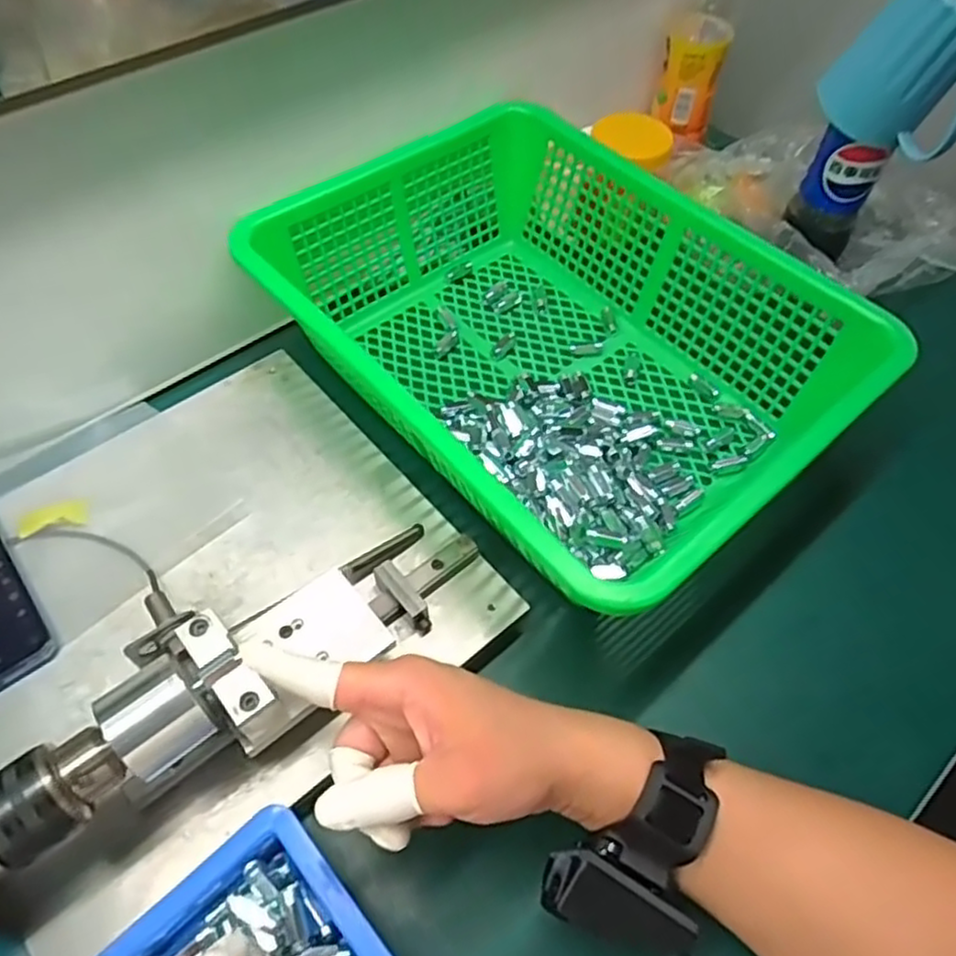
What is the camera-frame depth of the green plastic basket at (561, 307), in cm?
52.5
